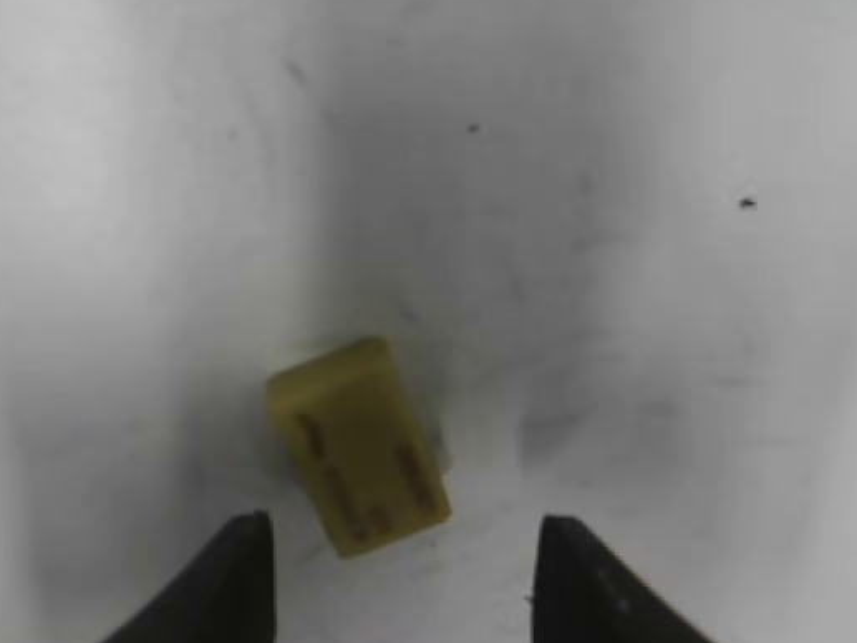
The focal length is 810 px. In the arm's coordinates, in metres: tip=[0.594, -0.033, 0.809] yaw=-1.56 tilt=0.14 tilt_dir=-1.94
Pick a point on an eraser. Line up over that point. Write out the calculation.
Eraser: pixel (358, 444)
Spot straight below the gripper: (384, 498)
Error right in the image ≈ -0.004 m
Error up in the image ≈ 0.011 m
Image right, in the arm's axes = (cos(yaw), sin(yaw)) = (cos(-1.56), sin(-1.56)) = (0.011, -1.000)
Image up, in the arm's axes = (-sin(yaw), cos(yaw)) = (1.000, 0.011)
Move = error right × image right + error up × image up = -0.004 × (0.011, -1.000) + 0.011 × (1.000, 0.011) = (0.011, 0.004) m
New position = tip + move = (0.594, -0.033) + (0.011, 0.004) = (0.605, -0.029) m
Distance to move = √(0.011² + 0.004²) = 0.012 m
Lined up before moving (within 0.02 m)? 0.012 < 0.02, so yes
